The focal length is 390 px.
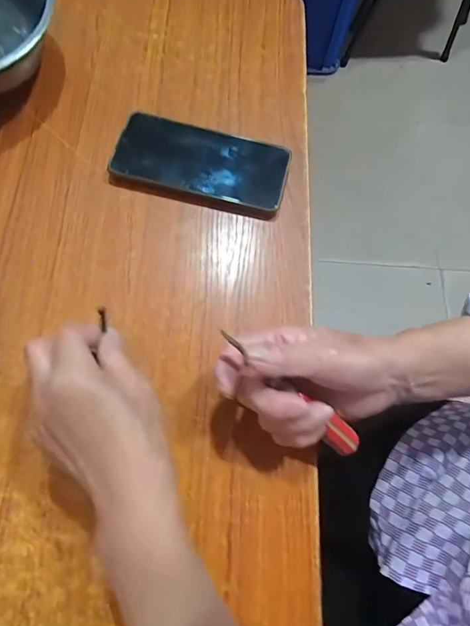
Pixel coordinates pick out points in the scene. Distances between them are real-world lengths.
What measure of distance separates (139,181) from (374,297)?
79.6cm

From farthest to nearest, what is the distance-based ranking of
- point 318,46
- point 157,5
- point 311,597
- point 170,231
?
1. point 318,46
2. point 157,5
3. point 170,231
4. point 311,597

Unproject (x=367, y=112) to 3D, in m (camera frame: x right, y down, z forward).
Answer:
(0.466, -0.709, 1.394)

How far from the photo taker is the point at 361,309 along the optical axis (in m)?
1.020

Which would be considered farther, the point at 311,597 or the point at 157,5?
the point at 157,5

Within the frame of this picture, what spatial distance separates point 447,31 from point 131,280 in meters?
1.423

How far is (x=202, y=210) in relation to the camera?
0.368 metres

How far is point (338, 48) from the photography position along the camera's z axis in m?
1.182

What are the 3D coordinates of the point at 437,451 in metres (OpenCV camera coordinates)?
(0.190, 0.130, 0.365)

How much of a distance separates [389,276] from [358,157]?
2.515 ft

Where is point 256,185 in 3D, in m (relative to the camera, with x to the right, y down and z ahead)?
(0.020, -0.121, 0.372)

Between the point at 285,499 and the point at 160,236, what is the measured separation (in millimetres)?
246

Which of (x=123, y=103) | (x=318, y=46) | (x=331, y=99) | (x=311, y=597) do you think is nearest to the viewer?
(x=311, y=597)

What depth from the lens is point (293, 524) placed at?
0.922 feet

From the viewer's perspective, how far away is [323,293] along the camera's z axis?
1.025 m

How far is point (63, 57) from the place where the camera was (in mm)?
422

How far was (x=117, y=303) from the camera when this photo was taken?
0.334 metres

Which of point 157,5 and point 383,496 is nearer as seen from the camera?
point 383,496

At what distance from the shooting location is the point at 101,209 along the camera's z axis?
1.186 ft

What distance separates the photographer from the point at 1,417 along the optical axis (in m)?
0.296

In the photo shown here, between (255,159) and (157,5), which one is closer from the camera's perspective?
(255,159)

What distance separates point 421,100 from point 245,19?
1.136 meters

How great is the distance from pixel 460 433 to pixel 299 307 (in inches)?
8.03
